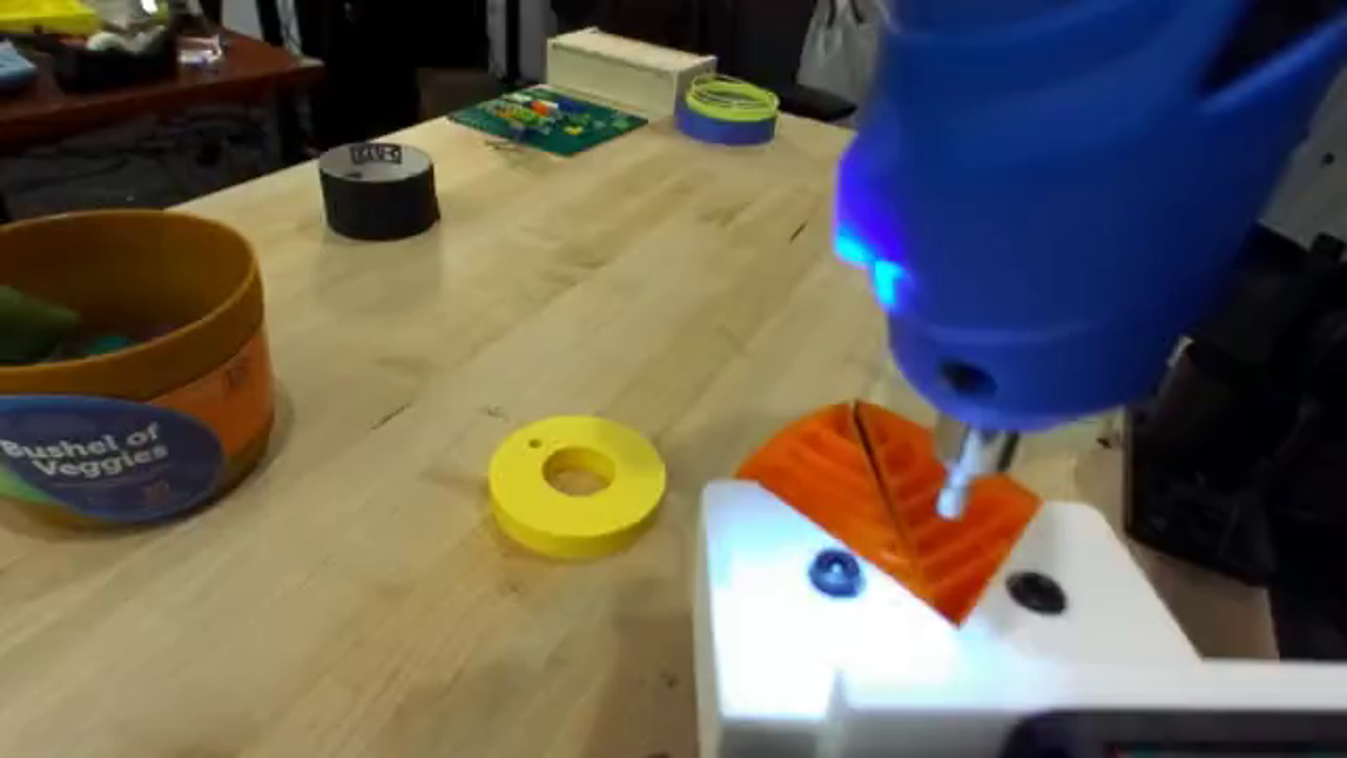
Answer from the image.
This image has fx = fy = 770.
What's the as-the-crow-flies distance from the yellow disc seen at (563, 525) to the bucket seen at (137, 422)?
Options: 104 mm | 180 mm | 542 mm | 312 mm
180 mm
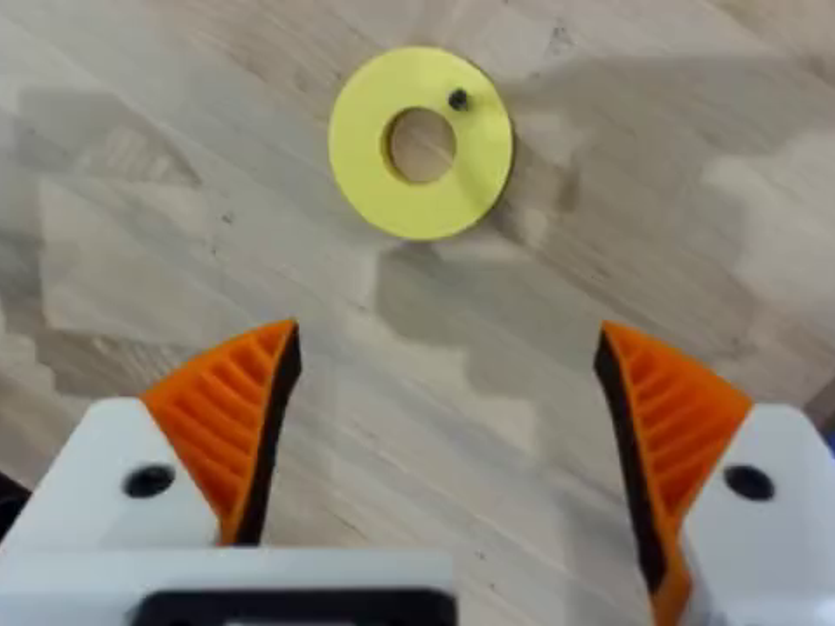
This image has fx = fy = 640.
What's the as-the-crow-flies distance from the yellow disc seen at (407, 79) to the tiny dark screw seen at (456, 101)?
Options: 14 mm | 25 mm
25 mm
